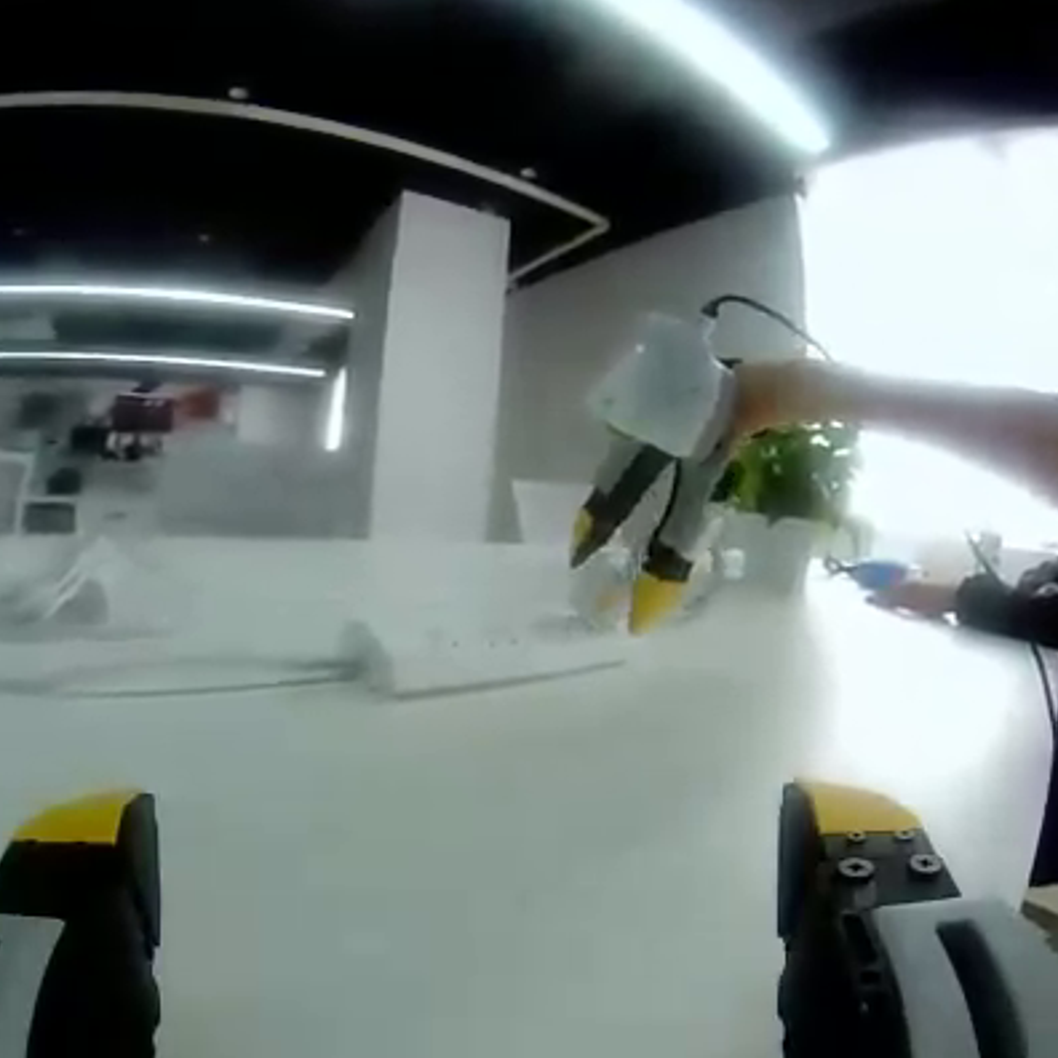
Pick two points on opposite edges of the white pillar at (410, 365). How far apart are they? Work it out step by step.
True size ~ 83.5 cm
Endpoints: (351, 362), (498, 371)
Apparent size = sqrt((498 - 351)**2 + (371 - 362)**2) = 147 px
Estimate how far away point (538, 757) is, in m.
0.25
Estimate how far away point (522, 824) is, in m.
0.19
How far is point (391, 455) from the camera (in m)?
2.97
